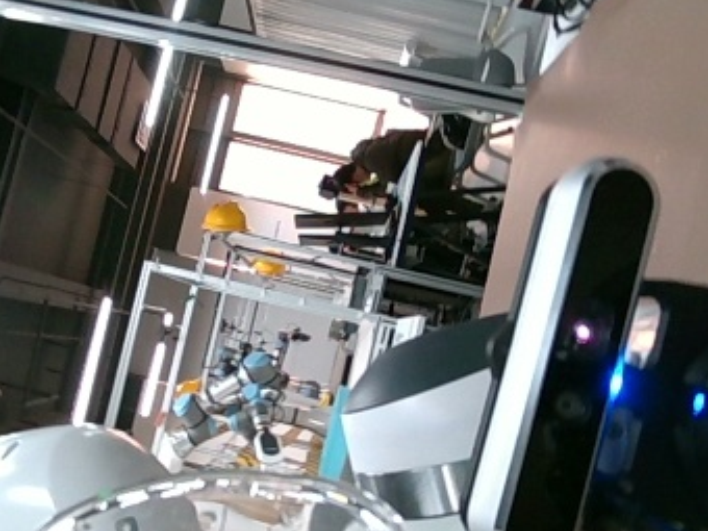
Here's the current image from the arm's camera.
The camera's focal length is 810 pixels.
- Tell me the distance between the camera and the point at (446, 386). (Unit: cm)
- 25.1 cm from the camera.
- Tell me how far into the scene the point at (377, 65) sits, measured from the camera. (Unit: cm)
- The camera is 138.5 cm from the point at (377, 65).
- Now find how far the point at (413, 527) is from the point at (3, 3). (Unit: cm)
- ~139.5 cm
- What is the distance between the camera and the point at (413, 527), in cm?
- I'd say 25.1 cm.
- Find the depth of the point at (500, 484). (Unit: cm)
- Estimated at 18.2 cm.
